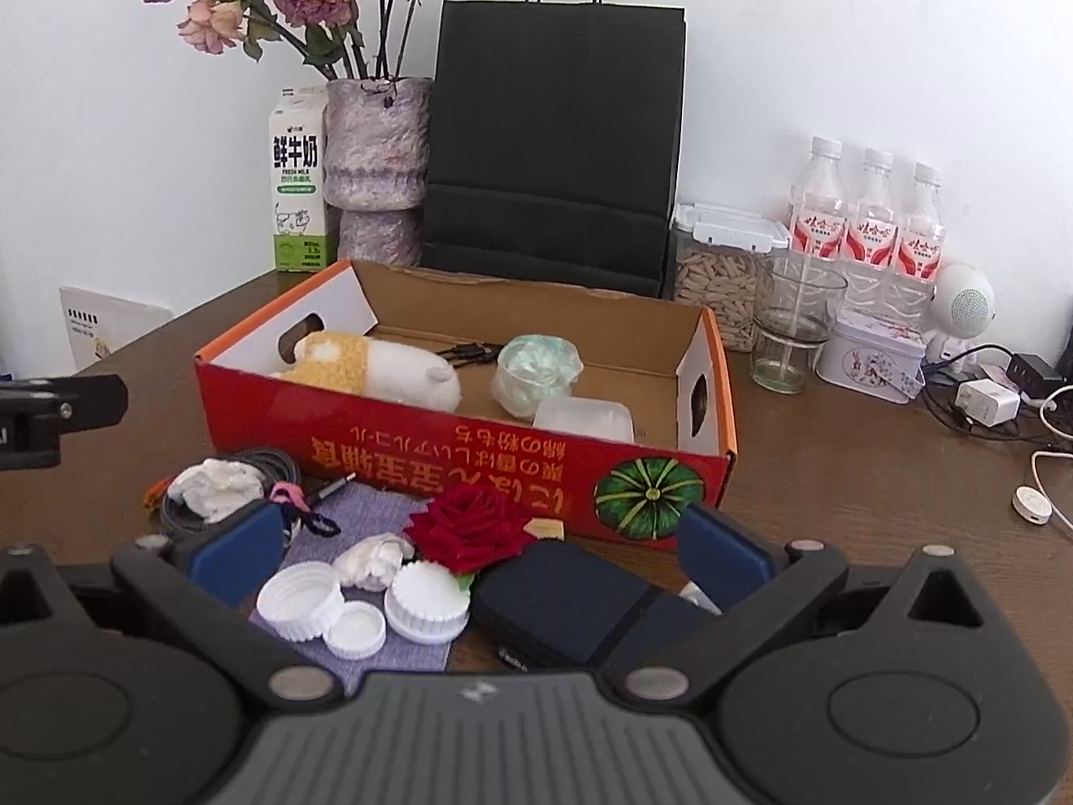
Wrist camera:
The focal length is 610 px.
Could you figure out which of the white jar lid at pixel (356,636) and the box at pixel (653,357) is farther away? box
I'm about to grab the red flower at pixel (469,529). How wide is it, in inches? 2.0
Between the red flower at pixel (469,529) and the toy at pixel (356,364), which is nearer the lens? red flower
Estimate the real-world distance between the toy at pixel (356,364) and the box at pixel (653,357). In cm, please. 25.8
